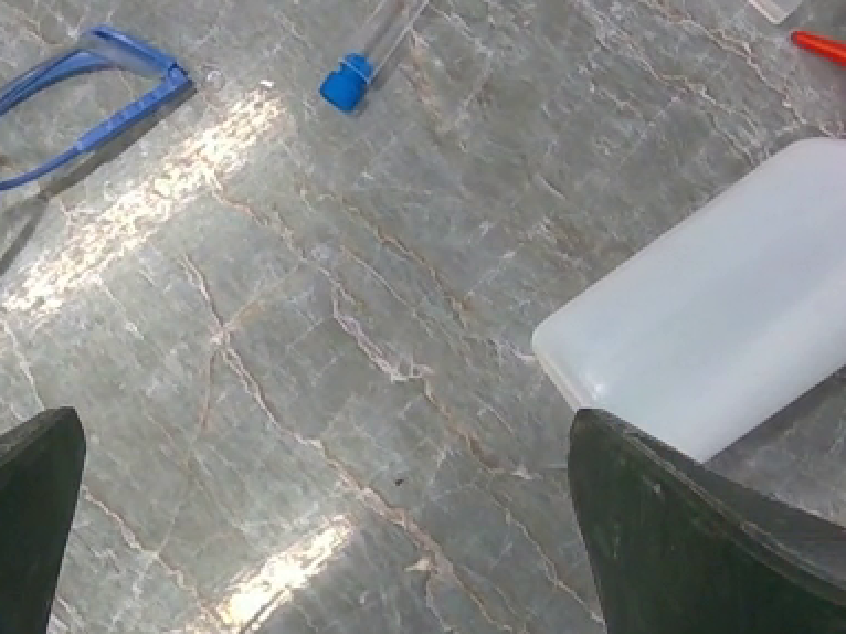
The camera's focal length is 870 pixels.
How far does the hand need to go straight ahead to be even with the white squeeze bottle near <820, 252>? 75 mm
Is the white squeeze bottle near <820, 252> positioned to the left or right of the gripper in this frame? right
